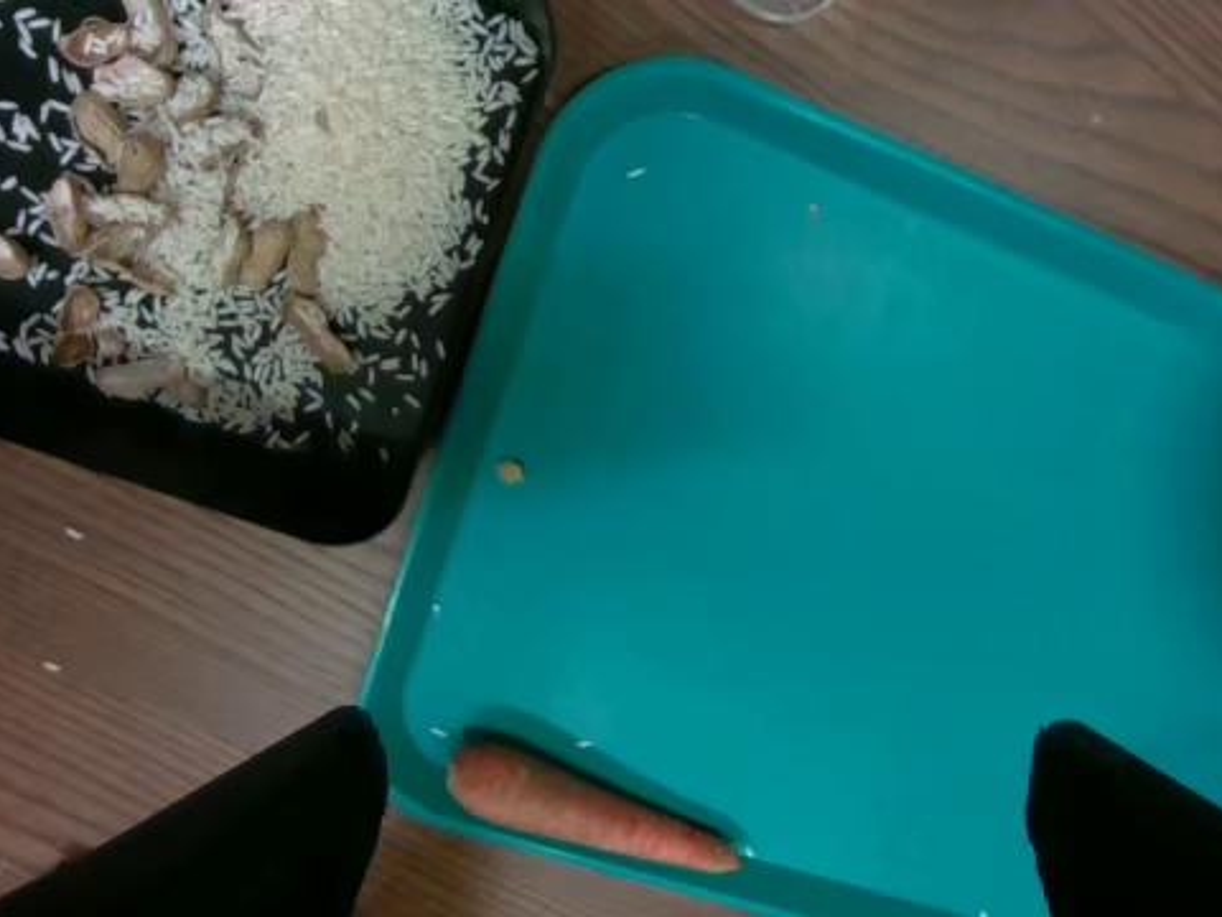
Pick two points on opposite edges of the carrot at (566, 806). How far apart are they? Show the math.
Actual size ~ 12.8 cm
Edge pixels: (449, 767), (739, 864)
Size in the image = sqrt((739 - 449)**2 + (864 - 767)**2) = 306 px
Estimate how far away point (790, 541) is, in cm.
31.8
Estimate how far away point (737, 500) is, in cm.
31.2
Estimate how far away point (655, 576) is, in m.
0.319
